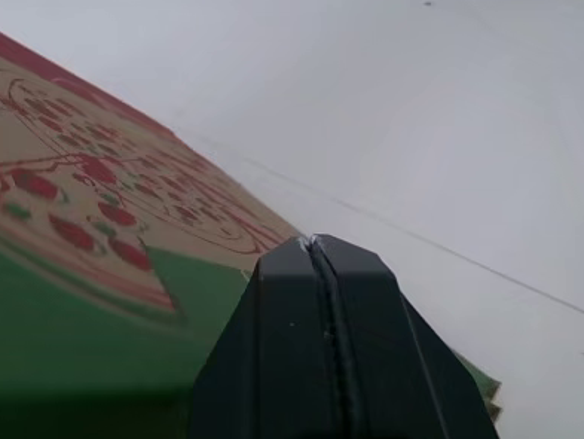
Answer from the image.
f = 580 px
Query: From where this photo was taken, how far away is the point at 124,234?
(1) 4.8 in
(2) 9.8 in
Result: 1
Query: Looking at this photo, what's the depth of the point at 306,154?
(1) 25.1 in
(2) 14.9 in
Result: 2
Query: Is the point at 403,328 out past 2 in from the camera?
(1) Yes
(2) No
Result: 1
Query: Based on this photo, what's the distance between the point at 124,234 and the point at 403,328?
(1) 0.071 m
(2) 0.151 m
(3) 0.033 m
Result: 1
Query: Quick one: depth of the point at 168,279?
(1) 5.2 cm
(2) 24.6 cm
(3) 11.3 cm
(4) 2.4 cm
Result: 3
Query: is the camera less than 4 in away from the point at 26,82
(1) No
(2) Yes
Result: 1
